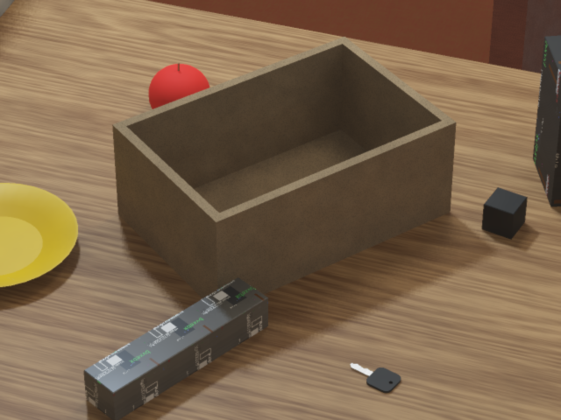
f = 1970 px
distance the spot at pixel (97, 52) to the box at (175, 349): 0.6 m
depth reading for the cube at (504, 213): 2.1 m
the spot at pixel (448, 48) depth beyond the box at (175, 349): 2.1 m
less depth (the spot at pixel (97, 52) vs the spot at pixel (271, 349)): the spot at pixel (271, 349)
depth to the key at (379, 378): 1.9 m
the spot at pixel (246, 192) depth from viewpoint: 2.2 m
